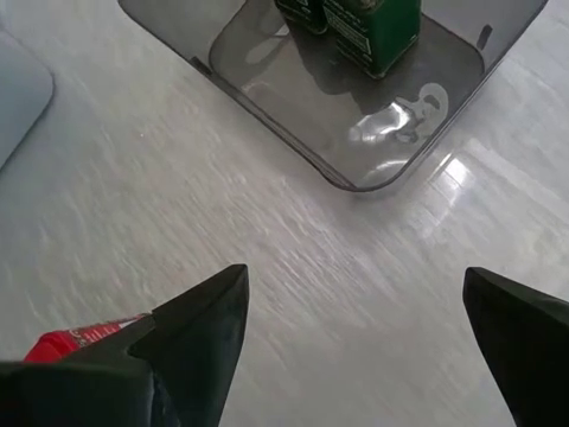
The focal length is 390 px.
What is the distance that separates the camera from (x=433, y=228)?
234 millimetres

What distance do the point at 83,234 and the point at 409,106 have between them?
267 mm

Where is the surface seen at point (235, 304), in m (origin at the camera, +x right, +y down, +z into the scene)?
(-0.012, 0.022, 0.094)

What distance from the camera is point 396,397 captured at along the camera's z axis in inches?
8.98

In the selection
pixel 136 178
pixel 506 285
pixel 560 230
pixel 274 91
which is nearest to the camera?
pixel 506 285

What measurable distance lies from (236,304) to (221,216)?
191 millimetres

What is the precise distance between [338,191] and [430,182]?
60 mm

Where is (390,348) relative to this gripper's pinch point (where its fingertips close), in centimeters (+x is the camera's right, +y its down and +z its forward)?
(4.6, 6.5, 12.5)

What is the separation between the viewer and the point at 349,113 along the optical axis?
0.852 feet

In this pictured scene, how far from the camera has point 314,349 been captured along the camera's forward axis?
0.814ft

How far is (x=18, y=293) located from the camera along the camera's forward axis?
33.0cm

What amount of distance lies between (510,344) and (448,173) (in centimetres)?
17.3

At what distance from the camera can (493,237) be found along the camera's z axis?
0.221m

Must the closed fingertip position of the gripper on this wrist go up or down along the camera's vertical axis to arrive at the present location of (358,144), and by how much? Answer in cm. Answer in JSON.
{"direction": "up", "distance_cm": 6.6}

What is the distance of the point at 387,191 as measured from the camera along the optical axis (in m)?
0.246

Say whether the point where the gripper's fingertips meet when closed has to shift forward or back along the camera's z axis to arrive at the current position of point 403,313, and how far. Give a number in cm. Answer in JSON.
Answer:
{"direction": "forward", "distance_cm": 12.5}

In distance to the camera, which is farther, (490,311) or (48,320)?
(48,320)

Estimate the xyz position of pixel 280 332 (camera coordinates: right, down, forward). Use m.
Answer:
(-0.002, 0.080, 0.257)

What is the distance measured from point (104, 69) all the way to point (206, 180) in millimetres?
142

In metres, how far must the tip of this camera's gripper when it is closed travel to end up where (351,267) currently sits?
0.142

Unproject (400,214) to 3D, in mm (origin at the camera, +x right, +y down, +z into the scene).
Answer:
(75, 0, 241)

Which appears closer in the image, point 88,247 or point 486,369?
point 486,369

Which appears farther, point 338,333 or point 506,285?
point 338,333

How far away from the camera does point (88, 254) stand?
0.314 m

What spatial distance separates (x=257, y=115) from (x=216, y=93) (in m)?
0.042

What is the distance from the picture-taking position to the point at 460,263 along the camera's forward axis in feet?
0.740

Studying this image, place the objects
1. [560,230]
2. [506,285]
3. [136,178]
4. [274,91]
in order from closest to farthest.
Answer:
[506,285] < [560,230] < [274,91] < [136,178]
